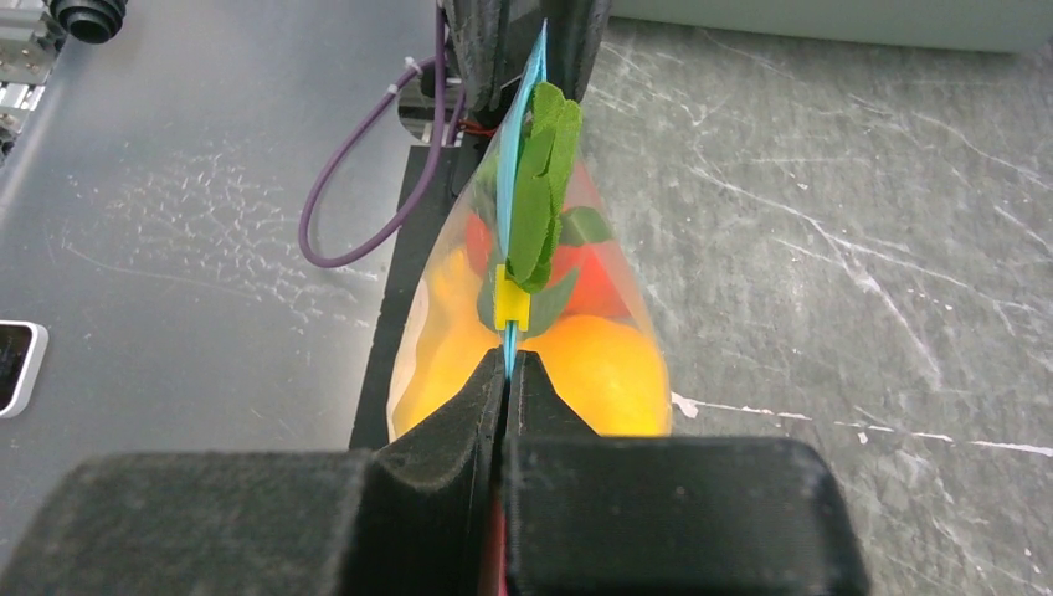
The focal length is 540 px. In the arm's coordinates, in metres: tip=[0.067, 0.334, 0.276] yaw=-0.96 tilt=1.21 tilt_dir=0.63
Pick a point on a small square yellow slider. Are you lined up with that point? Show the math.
Small square yellow slider: at (509, 297)
Where the gripper would land if lowered straight down: (547, 438)
Error right in the image ≈ 0.001 m
Error up in the image ≈ 0.013 m
Image right, in the arm's axes = (cos(yaw), sin(yaw)) = (cos(-0.96), sin(-0.96)) = (0.574, -0.819)
Image up, in the arm's axes = (-sin(yaw), cos(yaw)) = (0.819, 0.574)
Move = error right × image right + error up × image up = 0.001 × (0.574, -0.819) + 0.013 × (0.819, 0.574) = (0.011, 0.007) m
New position = tip + move = (0.067, 0.334) + (0.011, 0.007) = (0.078, 0.341) m
Length of the move = √(0.011² + 0.007²) = 0.013 m
Lined up (within 0.02 m)? 0.013 < 0.02, so yes
